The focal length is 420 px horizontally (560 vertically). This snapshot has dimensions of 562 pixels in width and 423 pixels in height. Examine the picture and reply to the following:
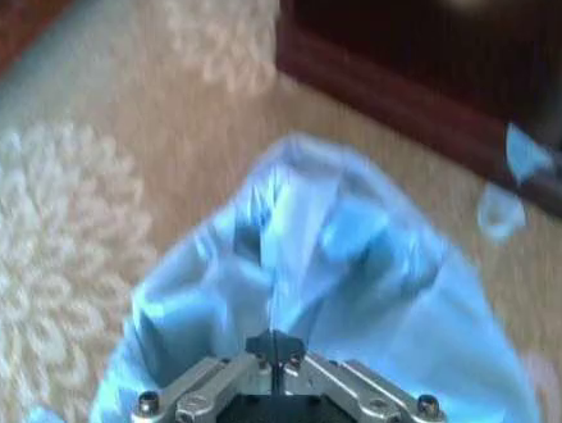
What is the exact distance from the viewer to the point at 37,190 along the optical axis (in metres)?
0.610

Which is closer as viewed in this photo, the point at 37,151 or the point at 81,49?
the point at 37,151

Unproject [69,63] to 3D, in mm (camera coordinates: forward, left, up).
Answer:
(725, 382, 201)

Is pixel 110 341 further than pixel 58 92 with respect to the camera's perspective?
No

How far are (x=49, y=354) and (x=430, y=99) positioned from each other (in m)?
0.543

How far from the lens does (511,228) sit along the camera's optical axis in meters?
0.532

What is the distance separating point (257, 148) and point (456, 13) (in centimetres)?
28.4

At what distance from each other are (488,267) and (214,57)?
0.476m

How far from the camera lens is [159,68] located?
2.306ft

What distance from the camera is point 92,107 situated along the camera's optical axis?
0.677 metres

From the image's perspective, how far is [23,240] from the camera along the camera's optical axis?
575mm

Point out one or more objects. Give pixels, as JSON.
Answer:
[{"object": "garbage bag", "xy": [375, 283]}]

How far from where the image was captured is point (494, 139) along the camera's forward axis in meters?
0.529

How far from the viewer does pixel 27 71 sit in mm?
726

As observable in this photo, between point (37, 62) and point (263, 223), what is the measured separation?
686mm

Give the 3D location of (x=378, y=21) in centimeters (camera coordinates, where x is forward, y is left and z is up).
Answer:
(54.3, -12.4, 18.4)

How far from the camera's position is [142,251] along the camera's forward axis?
557 millimetres

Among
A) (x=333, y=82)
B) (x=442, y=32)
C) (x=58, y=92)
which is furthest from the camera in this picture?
(x=58, y=92)
